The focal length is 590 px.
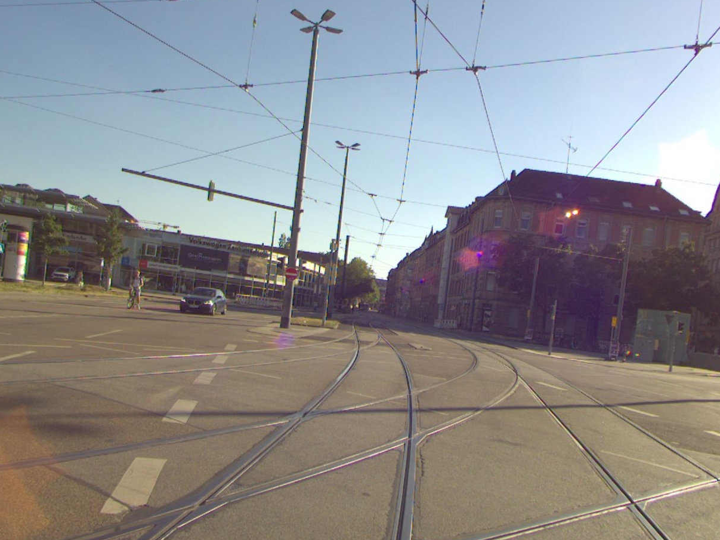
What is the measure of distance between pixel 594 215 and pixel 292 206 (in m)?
51.1

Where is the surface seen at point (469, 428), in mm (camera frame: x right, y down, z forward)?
(1532, 2130, 8136)

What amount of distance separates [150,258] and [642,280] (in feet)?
182

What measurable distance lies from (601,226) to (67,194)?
209ft

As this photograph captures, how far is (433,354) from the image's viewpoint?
74.5ft

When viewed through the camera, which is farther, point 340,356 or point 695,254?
point 695,254

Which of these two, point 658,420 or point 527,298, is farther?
point 527,298

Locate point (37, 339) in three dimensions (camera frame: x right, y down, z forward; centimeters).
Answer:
(-647, 135, 1170)

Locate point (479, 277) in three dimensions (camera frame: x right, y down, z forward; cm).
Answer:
(1420, 85, 6988)

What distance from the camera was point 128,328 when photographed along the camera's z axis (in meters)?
16.6

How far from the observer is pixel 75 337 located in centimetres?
1284

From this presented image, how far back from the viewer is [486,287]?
226 feet

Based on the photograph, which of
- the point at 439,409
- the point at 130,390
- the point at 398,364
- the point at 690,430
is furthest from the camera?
the point at 398,364

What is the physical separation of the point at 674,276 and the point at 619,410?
2029 inches

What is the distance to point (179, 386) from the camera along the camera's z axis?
331 inches

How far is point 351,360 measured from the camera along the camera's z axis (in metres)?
15.9

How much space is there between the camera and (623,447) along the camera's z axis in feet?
26.6

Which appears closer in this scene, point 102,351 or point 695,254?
point 102,351

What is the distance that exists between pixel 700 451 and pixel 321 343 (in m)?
13.6

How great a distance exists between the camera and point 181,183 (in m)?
27.2

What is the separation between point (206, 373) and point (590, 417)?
6.97 metres

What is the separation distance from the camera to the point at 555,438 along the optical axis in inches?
320

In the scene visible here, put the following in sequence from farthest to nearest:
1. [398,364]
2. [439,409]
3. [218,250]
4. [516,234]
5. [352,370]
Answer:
[218,250], [516,234], [398,364], [352,370], [439,409]
